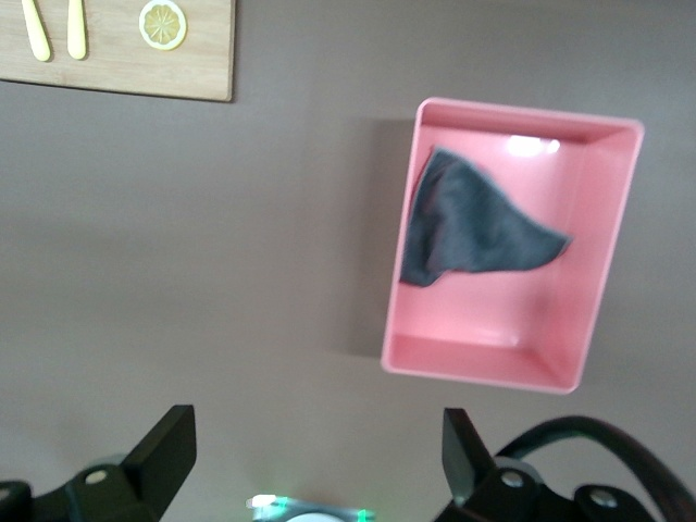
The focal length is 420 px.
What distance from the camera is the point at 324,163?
568 mm

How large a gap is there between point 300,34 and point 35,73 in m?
0.352

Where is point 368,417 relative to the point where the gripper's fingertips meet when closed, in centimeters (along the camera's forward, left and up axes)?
(48.4, -3.8, -17.8)

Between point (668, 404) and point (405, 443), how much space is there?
39.4 centimetres

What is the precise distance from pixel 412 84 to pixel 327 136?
12.8 centimetres

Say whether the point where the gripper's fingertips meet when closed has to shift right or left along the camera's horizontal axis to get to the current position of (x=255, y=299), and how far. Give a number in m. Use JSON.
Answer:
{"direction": "left", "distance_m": 0.129}

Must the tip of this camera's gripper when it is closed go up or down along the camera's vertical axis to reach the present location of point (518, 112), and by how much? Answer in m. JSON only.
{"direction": "up", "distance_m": 0.226}

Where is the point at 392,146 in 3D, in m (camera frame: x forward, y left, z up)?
(0.560, -0.055, 0.155)

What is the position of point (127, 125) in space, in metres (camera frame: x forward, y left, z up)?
(0.567, 0.303, 0.186)

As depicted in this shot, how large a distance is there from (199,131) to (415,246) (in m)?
0.331

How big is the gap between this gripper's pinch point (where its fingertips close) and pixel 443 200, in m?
0.435

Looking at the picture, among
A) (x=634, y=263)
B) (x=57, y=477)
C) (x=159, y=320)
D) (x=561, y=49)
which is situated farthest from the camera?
(x=57, y=477)

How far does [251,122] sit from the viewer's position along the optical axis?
22.05 inches

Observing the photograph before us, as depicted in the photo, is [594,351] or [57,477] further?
[57,477]

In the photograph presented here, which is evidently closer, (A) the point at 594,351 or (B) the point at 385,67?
(B) the point at 385,67

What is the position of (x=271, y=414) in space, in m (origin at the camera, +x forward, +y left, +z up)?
(0.655, 0.124, -0.237)

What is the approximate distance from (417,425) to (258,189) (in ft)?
1.397

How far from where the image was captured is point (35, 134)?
575mm

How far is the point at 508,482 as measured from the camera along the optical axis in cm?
10.3

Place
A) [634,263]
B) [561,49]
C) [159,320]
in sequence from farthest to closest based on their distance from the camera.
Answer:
1. [159,320]
2. [634,263]
3. [561,49]

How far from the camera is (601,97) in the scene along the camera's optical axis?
532 millimetres

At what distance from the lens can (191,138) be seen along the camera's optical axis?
56.8 centimetres

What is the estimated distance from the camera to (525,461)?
0.651 m

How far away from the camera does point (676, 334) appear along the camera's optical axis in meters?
0.593

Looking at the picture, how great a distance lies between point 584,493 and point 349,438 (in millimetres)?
604

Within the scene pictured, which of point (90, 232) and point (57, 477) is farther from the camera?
point (57, 477)

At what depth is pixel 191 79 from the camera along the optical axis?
54.2 centimetres
